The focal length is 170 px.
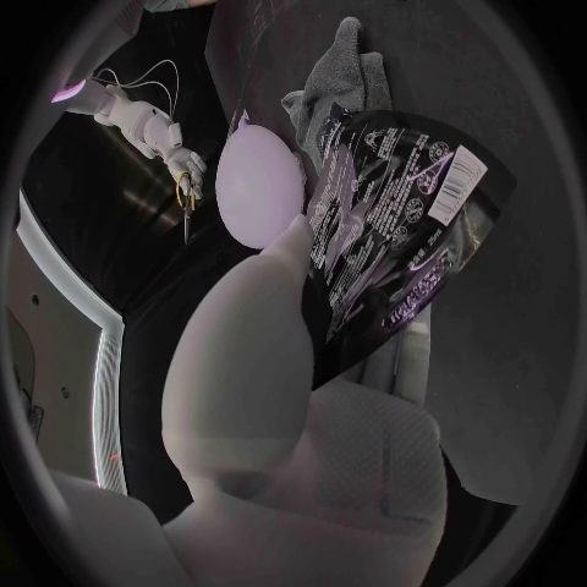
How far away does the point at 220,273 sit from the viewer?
1046 mm

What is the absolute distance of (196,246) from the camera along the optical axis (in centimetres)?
125.7

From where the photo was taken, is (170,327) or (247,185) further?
(170,327)

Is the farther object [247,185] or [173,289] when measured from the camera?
[173,289]

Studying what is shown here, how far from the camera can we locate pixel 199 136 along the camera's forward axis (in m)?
0.84

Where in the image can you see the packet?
[394, 234]

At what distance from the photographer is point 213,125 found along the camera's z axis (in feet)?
2.76

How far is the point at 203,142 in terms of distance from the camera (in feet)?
2.90

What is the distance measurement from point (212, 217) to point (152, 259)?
631mm

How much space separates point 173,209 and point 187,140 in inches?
17.87

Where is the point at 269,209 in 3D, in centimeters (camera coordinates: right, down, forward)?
(-4.0, -10.5, 24.6)

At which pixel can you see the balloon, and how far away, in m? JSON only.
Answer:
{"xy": [258, 184], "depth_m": 0.221}

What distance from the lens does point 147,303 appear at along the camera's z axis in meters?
1.15

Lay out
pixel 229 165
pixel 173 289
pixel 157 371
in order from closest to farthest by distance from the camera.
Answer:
1. pixel 229 165
2. pixel 157 371
3. pixel 173 289

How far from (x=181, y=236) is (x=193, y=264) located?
0.27m

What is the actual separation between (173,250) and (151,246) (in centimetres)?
20.3

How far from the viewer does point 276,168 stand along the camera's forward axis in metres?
0.22

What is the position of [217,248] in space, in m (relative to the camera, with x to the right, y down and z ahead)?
(-0.599, -0.274, 1.184)

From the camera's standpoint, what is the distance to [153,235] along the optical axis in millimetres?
1050
